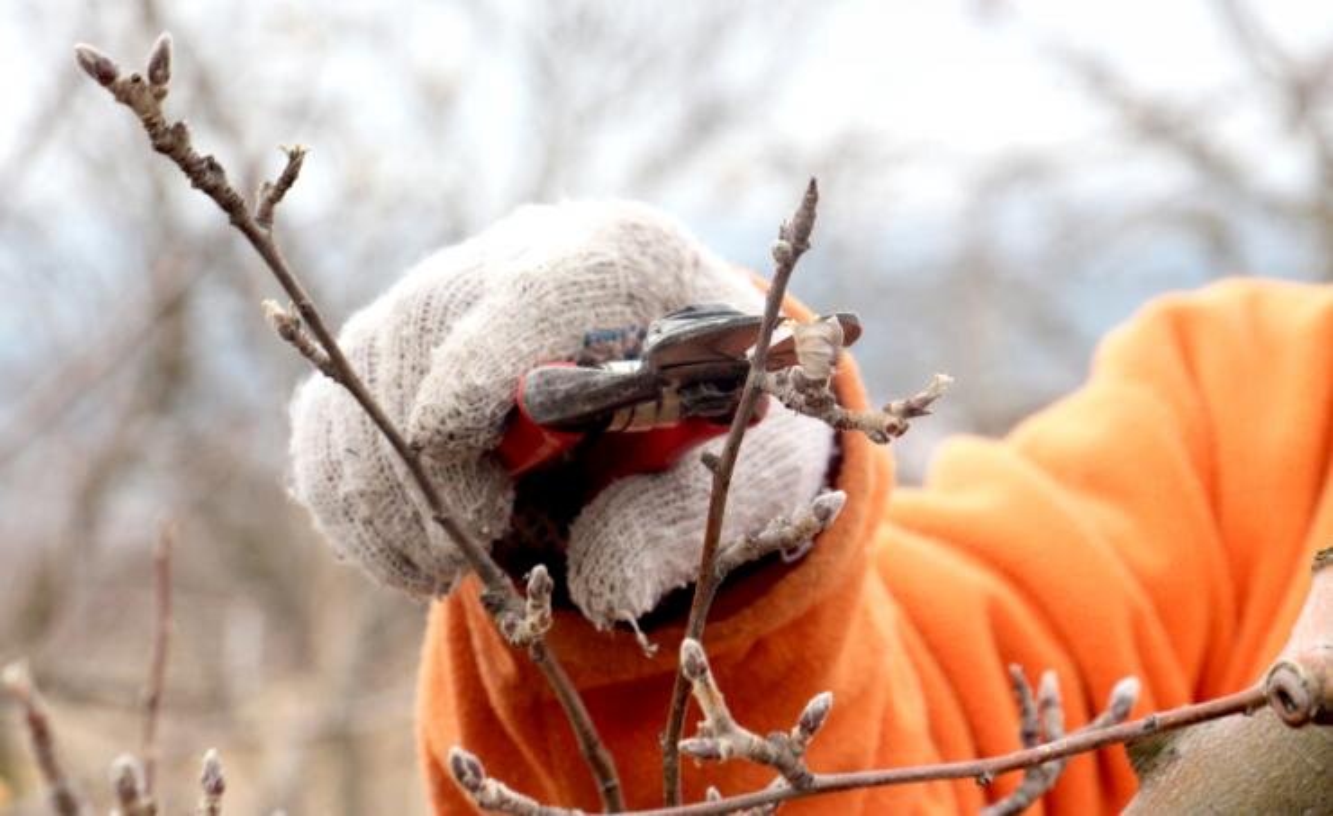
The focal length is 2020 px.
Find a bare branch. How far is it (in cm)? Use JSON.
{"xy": [334, 362], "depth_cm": 40.3}
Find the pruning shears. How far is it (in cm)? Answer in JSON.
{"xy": [645, 395], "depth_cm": 45.5}
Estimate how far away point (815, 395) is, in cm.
37.0
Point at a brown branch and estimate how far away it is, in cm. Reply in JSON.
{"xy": [726, 465], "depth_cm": 38.8}
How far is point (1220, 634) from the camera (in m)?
0.737
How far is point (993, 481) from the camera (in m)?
0.767
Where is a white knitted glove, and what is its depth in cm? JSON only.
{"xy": [471, 402], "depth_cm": 48.8}
